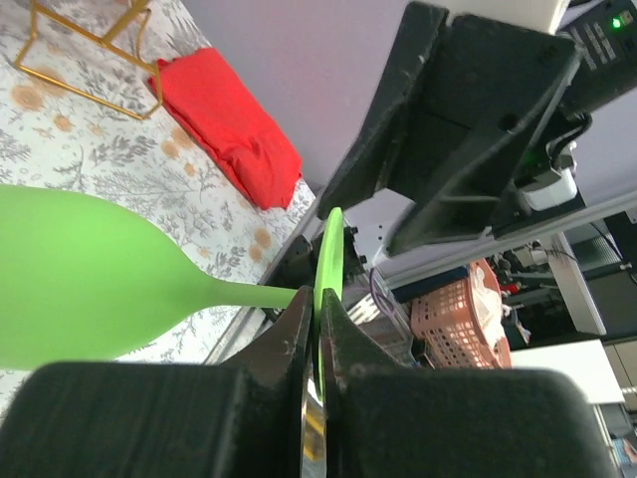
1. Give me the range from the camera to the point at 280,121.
Approx. 0.850 metres
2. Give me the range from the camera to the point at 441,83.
Approx. 0.207 metres
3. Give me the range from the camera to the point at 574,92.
Approx. 0.236 metres
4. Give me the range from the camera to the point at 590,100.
Approx. 0.237 metres
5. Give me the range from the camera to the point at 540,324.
Approx. 4.157 metres
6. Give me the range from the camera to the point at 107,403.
Approx. 0.032 metres
